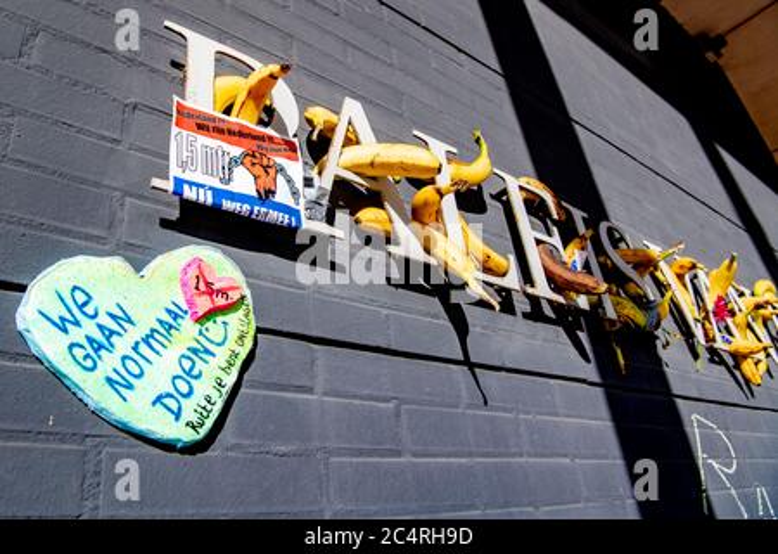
* **the turquoise painted heart depth value:** 91.3 centimeters
* **the turquoise painted heart - width:** 27.4 centimeters
* **estimated width of the pink painted heart section:** 7.9 centimeters
* **distance camera to the pink painted heart section:** 98.9 centimeters
